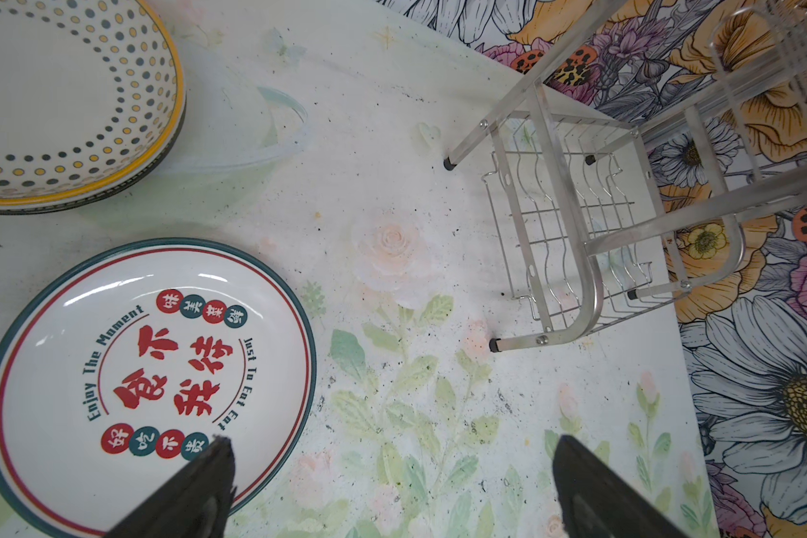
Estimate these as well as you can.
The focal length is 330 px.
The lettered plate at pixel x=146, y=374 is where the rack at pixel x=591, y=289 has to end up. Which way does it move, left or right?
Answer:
Left
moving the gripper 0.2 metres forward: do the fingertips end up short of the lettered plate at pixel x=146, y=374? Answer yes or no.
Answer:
No
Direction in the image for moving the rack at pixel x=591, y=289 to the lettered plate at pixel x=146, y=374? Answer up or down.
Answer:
Down
